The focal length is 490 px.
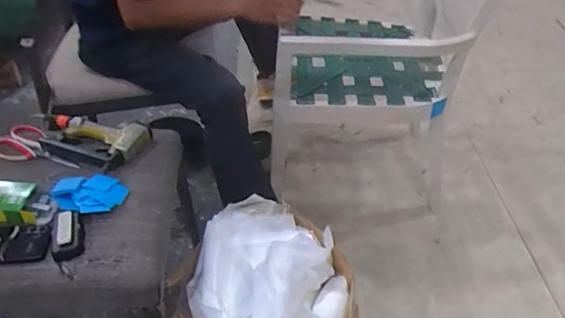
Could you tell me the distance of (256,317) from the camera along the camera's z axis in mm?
1017

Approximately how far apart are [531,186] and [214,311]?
3.955 ft

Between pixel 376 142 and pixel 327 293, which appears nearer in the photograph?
pixel 327 293

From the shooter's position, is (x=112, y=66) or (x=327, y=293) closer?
(x=327, y=293)

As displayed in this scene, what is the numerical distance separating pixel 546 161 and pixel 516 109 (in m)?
0.321

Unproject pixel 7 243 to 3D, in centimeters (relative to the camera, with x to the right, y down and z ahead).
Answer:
(-47.2, 14.6, 84.7)

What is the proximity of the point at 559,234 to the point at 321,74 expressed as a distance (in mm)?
864

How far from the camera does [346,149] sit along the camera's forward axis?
69.18 inches

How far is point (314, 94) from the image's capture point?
1276 mm

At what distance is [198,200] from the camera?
164.5 centimetres

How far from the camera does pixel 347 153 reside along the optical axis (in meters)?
1.742

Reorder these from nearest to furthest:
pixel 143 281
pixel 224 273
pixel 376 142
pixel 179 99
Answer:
pixel 143 281
pixel 224 273
pixel 179 99
pixel 376 142

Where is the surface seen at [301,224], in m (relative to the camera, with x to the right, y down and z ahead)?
(0.047, 0.161, 1.224)

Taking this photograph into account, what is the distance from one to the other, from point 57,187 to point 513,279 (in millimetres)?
1175

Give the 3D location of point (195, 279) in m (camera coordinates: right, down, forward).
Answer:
(-0.194, 0.268, 1.096)

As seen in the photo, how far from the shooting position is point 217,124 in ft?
4.169

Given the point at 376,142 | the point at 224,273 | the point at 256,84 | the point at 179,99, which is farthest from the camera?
the point at 256,84

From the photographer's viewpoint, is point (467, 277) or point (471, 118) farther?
point (471, 118)

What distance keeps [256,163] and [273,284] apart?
57.4cm

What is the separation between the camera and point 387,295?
52.51 inches

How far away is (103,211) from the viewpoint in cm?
91.7

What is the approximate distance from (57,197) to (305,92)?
0.646m

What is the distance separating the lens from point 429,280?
54.15 inches
